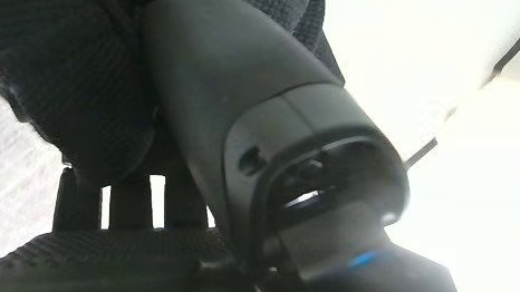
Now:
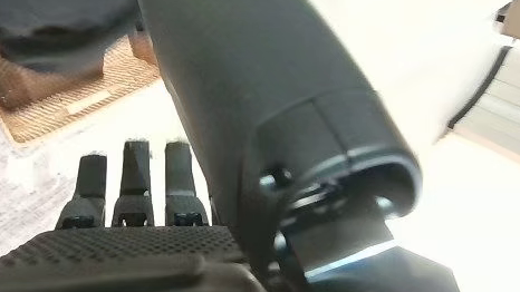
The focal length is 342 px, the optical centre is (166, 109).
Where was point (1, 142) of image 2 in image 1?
hidden
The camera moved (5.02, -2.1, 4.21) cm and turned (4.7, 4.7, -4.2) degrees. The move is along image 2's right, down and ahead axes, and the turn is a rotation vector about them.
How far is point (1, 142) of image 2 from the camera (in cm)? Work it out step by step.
In image 1: hidden, so can't triangulate
Estimated depth: about 97.8 cm
